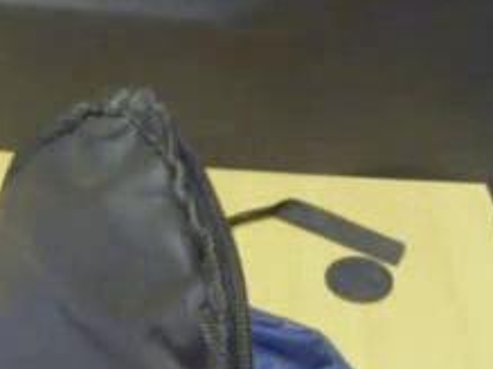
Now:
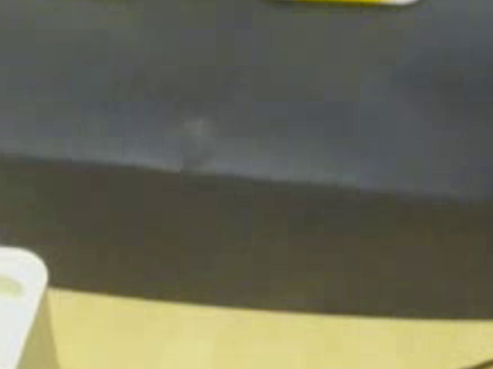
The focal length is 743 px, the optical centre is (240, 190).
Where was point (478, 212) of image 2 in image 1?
[220, 42]
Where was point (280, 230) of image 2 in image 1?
[20, 65]
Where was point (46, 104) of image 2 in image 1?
out of view
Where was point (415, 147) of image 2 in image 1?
out of view
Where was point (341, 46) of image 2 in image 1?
out of view
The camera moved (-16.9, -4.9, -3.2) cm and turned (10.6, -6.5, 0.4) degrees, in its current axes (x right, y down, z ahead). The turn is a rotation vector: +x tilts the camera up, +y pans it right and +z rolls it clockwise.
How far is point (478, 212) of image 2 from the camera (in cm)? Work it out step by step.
Same point in image 1: (220, 42)
Lens distortion: too large to triangulate
Depth by eye: about 67.0 cm
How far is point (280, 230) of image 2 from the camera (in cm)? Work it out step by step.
Same point in image 1: (20, 65)
Lens distortion: too large to triangulate
Depth by eye: about 73.2 cm
